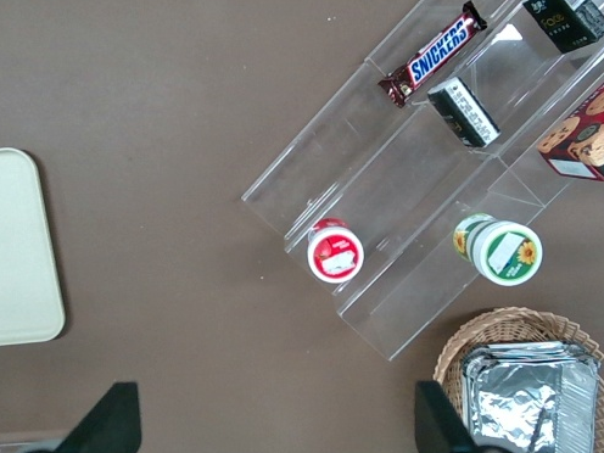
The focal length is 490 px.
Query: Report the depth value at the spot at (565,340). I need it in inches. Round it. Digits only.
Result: 24
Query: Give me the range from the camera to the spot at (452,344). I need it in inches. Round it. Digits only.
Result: 24
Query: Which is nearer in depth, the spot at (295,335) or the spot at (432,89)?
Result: spot at (432,89)
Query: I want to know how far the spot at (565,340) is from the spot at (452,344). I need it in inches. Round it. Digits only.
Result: 6
